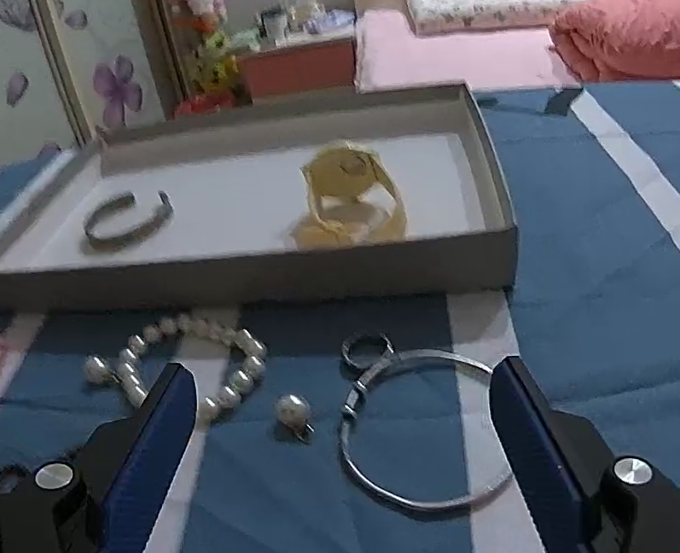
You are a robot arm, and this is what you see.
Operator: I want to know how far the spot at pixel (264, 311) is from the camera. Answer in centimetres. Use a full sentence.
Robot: Measured from the camera, the spot at pixel (264, 311) is 25.8 cm away.
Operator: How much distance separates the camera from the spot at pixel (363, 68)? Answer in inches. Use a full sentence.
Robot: The distance between the lens and the spot at pixel (363, 68) is 59.4 in.
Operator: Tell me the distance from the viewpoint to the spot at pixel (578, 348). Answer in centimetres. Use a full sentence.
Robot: Along the camera's viewing axis, the spot at pixel (578, 348) is 20.4 cm out.
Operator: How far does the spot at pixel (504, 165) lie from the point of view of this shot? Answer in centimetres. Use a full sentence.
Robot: From where the picture was taken, the spot at pixel (504, 165) is about 33.3 cm away.
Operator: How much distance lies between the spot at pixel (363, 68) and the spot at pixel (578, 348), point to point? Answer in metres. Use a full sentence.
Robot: The distance of the spot at pixel (363, 68) from the spot at pixel (578, 348) is about 1.463 m.
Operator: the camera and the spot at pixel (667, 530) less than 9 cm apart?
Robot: yes
